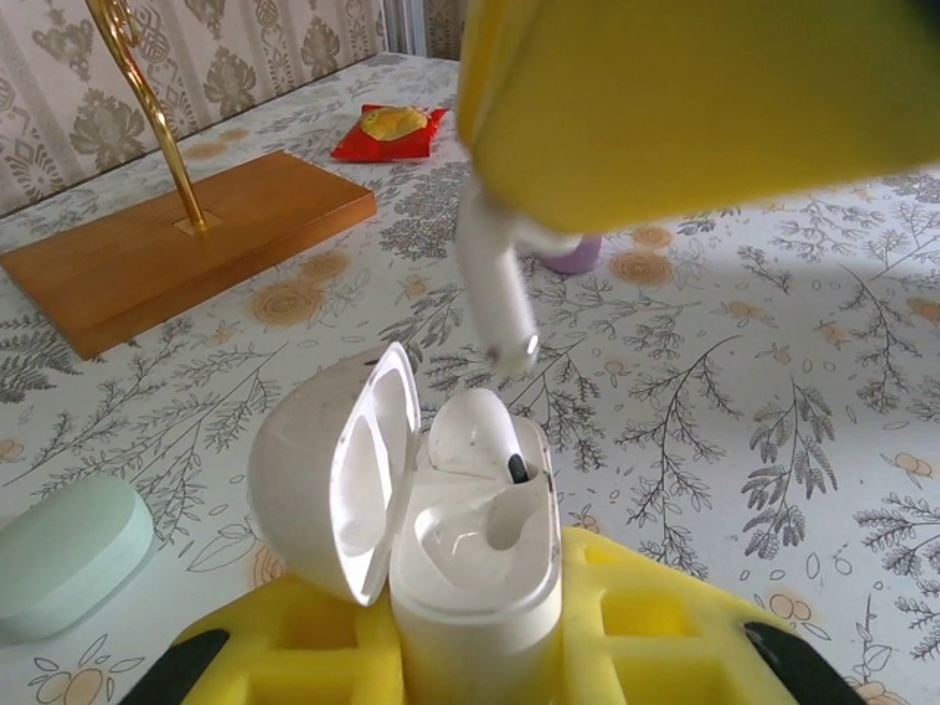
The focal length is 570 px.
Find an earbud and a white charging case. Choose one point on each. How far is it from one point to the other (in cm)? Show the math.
Earbud: pixel (472, 439), depth: about 8.4 cm
White charging case: pixel (77, 544), depth: about 19.9 cm
Offset across the image: about 15.0 cm
Depth offset = 19.9 - 8.4 = 11.5 cm
Total distance = sqrt(offset across the image^2 + depth offset^2) = sqrt(15.0^2 + 11.5^2) = 18.9 cm
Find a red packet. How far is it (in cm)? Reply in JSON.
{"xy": [389, 132], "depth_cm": 50.0}
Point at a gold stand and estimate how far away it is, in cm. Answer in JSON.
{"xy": [109, 278], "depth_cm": 33.7}
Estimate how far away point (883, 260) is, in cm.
36.4
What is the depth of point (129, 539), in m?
0.21
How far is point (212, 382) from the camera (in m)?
0.29
